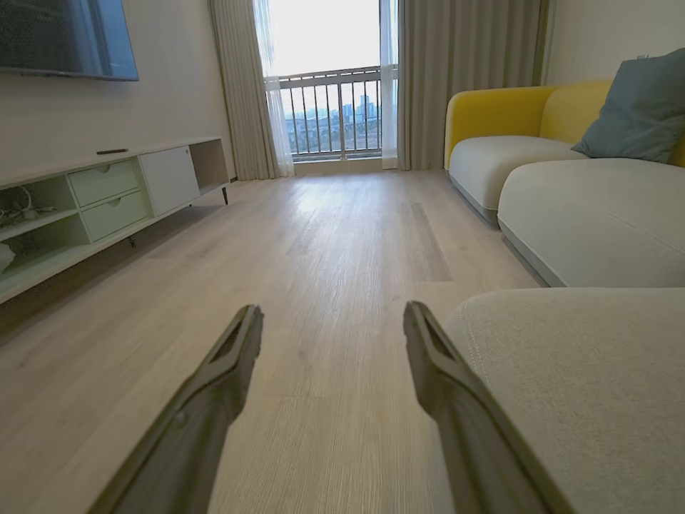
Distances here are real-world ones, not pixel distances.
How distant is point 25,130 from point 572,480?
2050mm

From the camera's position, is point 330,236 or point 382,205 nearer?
point 330,236

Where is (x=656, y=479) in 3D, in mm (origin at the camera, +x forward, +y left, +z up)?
(234, -211, -149)

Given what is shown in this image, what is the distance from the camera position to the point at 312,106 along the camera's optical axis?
3532 mm

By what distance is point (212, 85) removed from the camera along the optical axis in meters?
3.104

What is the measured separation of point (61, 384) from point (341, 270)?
96.4 cm

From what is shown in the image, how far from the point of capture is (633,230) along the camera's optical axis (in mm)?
770

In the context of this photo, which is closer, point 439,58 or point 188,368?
point 188,368

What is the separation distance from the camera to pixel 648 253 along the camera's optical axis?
71.8cm

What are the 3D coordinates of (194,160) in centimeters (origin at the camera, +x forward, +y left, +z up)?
(223.0, 95.6, 62.3)

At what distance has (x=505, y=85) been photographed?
320.1 cm

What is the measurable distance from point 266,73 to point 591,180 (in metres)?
3.044

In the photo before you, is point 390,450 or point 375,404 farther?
point 375,404

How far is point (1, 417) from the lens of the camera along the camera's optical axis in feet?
2.628

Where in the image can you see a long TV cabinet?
[53, 213]

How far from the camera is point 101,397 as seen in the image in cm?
84.8

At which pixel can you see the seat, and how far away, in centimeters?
[624,378], 31.9 centimeters

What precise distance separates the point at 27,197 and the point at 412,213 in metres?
1.781

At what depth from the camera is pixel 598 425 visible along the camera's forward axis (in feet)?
0.922
